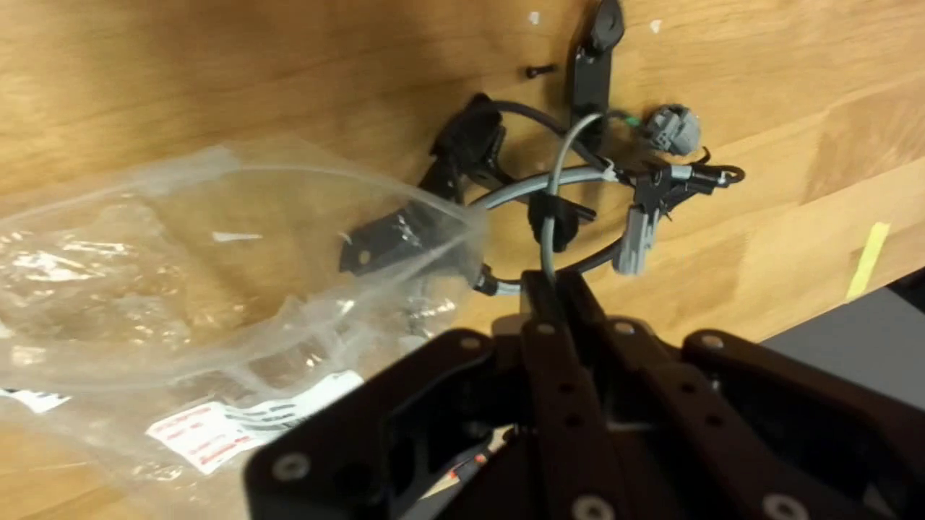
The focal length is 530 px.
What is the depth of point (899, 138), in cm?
41.8
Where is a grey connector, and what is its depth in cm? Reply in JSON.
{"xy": [673, 127], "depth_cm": 30.2}
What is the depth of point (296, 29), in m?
0.220
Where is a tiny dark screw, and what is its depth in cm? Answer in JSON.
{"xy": [535, 71], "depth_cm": 26.7}
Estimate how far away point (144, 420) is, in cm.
26.5
